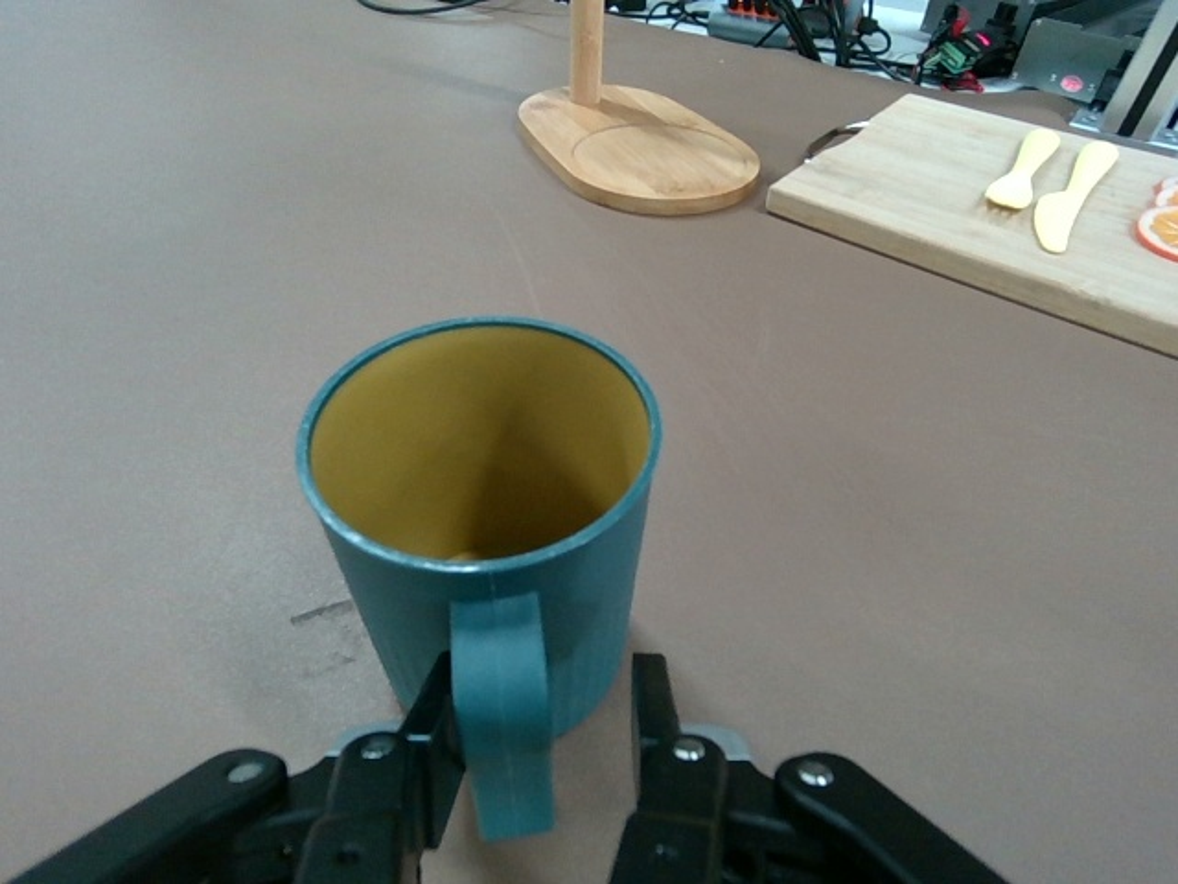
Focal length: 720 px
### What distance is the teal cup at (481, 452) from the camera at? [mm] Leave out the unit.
216

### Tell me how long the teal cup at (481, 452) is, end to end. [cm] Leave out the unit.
11.5

